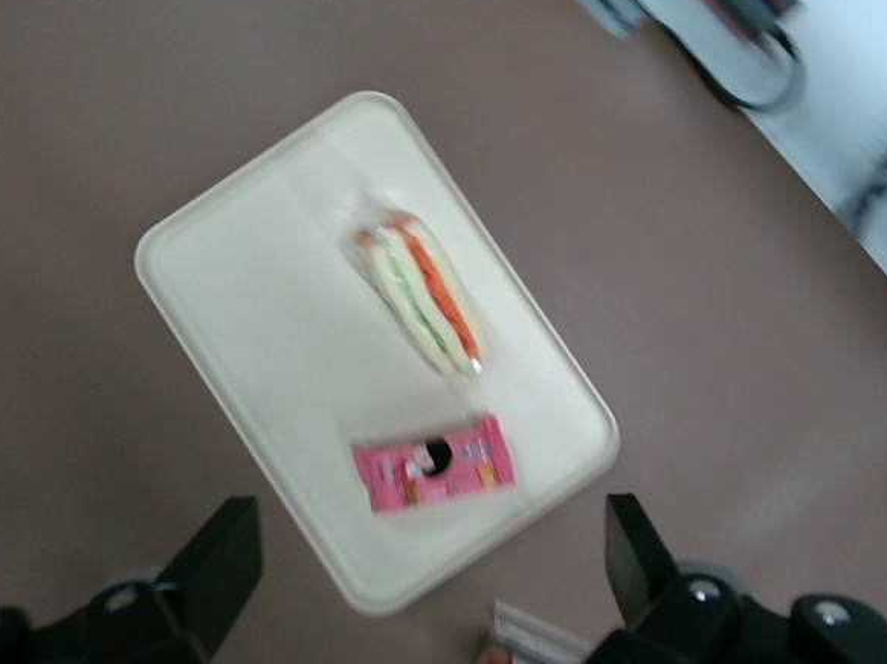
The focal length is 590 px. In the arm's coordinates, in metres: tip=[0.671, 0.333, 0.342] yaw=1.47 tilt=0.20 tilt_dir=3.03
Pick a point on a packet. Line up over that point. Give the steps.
Packet: at (432, 463)
Going straight down, the gripper lands at: (467, 389)
Offset right in the image ~ -0.028 m
Offset up in the image ~ -0.055 m
Image right, in the arm's axes = (cos(yaw), sin(yaw)) = (cos(1.47), sin(1.47)) = (0.101, 0.995)
Image up, in the arm's axes = (-sin(yaw), cos(yaw)) = (-0.995, 0.101)
Move = offset right * image right + offset up * image up = -0.028 * (0.101, 0.995) + (-0.055) * (-0.995, 0.101) = (0.052, -0.033) m
New position = tip + move = (0.671, 0.333) + (0.052, -0.033) = (0.723, 0.300) m
Length of the move = sqrt(0.052**2 + (-0.033)**2) = 0.062 m
Already lined up (within 0.02 m)? 0.062 >= 0.02, so no
